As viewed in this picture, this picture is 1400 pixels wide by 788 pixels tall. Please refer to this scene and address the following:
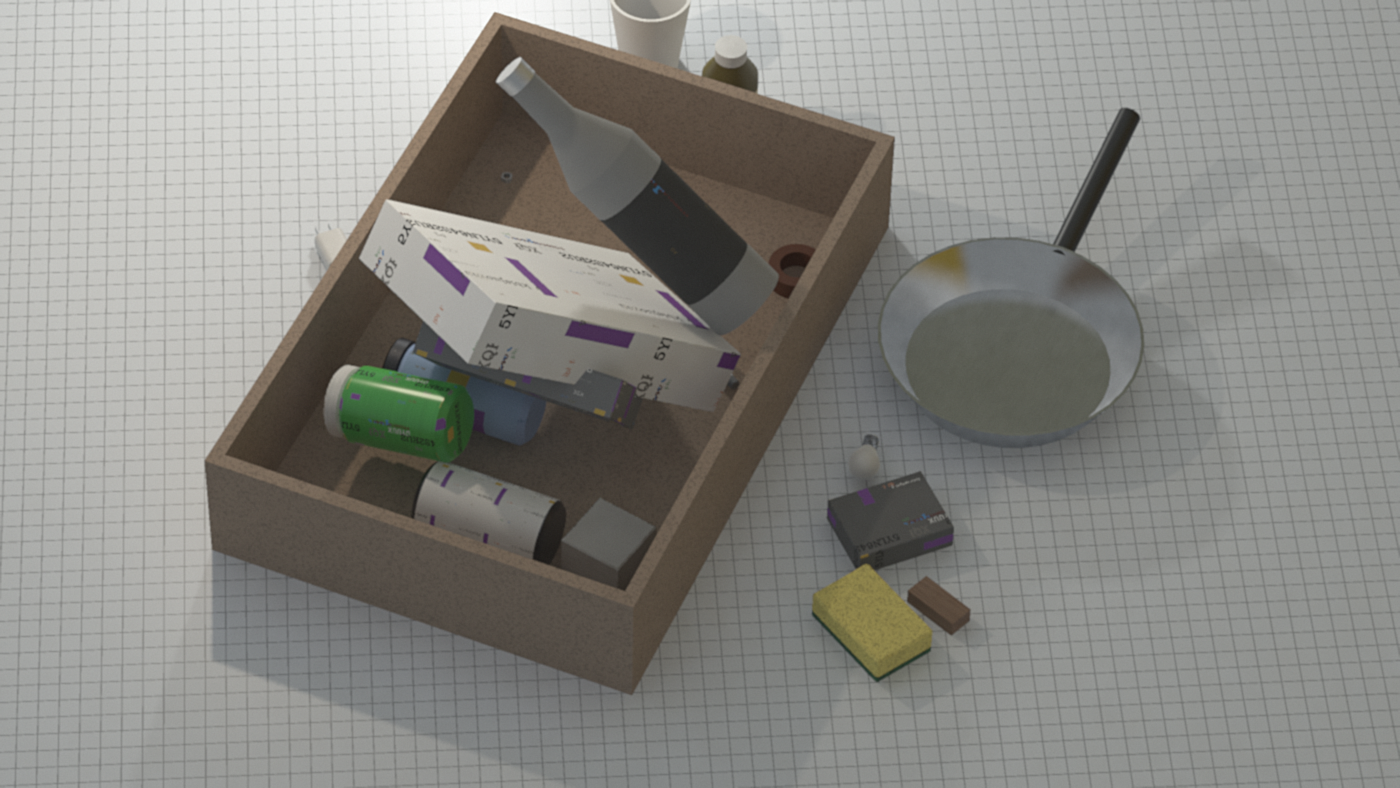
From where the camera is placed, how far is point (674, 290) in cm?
444.1

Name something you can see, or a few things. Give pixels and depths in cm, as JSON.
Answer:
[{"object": "box", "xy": [890, 522], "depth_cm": 441.3}, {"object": "block", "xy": [938, 605], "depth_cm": 436.6}]

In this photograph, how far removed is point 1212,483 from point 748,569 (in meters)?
0.426

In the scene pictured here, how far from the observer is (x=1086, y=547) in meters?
4.433

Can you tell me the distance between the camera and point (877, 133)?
15.076 ft

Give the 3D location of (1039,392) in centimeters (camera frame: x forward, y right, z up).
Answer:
(454.6, 30.6, 0.1)

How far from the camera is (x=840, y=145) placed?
4.611 meters

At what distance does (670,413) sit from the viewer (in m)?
4.523

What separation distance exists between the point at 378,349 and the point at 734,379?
32.4 centimetres

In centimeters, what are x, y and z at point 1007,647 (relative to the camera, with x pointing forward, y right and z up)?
(435.7, 26.5, -21.9)

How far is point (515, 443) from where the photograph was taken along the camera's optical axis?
4.474m

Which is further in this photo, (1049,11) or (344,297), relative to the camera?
(1049,11)

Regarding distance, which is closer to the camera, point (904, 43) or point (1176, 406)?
point (1176, 406)

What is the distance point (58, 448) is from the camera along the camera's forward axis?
4486 mm

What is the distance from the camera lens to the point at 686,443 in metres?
4.500

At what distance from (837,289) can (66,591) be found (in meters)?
0.748

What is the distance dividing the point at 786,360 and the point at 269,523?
48.3 cm

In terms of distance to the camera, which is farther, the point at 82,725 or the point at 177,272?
the point at 177,272
